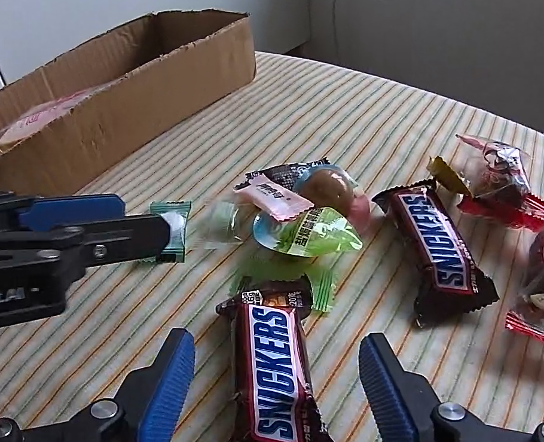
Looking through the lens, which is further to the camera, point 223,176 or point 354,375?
point 223,176

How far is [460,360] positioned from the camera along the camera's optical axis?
0.440 ft

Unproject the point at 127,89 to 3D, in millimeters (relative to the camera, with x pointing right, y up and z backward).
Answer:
(-98, 90, -225)

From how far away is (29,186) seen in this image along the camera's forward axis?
202 millimetres

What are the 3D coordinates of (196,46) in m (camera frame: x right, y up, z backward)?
(-0.056, 0.131, -0.252)

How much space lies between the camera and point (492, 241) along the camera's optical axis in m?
0.177

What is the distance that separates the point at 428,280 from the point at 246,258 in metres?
0.088

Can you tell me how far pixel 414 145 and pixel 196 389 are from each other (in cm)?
20.5

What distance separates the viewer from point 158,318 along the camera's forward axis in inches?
6.39

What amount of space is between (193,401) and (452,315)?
11.8 centimetres

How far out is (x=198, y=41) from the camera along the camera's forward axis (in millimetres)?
252

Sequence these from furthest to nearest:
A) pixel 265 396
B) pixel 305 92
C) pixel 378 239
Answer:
pixel 305 92, pixel 378 239, pixel 265 396

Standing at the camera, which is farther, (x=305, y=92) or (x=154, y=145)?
(x=305, y=92)

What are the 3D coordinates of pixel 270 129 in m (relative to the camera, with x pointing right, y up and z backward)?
(-0.001, 0.067, -0.265)

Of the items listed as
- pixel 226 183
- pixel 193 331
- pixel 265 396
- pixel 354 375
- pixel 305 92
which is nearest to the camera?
pixel 265 396

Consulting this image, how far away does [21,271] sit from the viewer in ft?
0.275

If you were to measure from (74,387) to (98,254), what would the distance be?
2.67 inches

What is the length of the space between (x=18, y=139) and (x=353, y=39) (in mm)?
656

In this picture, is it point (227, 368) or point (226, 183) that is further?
point (226, 183)

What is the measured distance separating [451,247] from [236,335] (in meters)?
0.103

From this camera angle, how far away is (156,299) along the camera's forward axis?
6.67 inches

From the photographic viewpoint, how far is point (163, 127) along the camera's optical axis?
0.275m

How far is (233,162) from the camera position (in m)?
0.242
